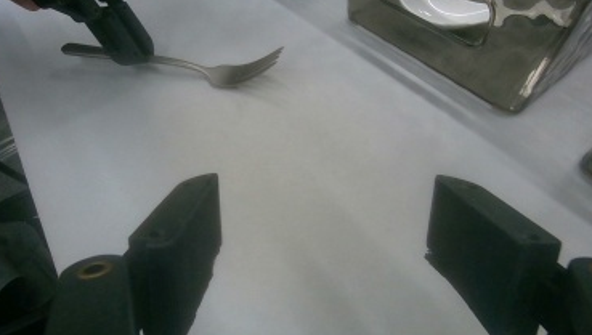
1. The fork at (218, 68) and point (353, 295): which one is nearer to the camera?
Point (353, 295).
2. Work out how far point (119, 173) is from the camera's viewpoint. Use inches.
8.7 inches.
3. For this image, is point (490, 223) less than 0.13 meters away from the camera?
Yes.
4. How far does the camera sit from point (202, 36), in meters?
0.292 meters.
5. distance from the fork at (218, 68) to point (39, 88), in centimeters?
14.9 centimeters.
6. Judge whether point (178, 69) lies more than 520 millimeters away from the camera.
No.
